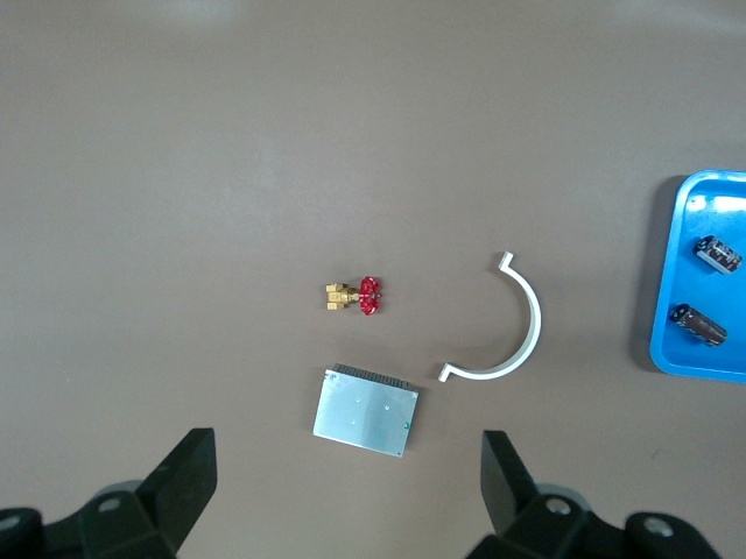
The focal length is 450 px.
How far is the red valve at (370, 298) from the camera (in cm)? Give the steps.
Real size ≈ 5.1 cm
Opposite edges: (370, 276), (370, 315)
Size in the image = 315 - 276 = 39 px
Depth = focal length * real size / size in the image = 450 * 5.1 / 39 = 58.8 cm
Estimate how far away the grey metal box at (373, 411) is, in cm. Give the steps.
Real size ≈ 12.8 cm
Opposite edges: (320, 397), (410, 421)
Size in the image = sqrt((410 - 320)^2 + (421 - 397)^2) = 93 px
Depth = focal length * real size / size in the image = 450 * 12.8 / 93 = 61.9 cm
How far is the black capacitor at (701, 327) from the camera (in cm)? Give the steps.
Real size ≈ 7.0 cm
Opposite edges: (675, 309), (723, 342)
Size in the image = sqrt((723 - 675)^2 + (342 - 309)^2) = 58 px
Depth = focal length * real size / size in the image = 450 * 7.0 / 58 = 54.3 cm
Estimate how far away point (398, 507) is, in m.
0.672
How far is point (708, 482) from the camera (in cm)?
62.4
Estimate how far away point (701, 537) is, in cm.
9.2
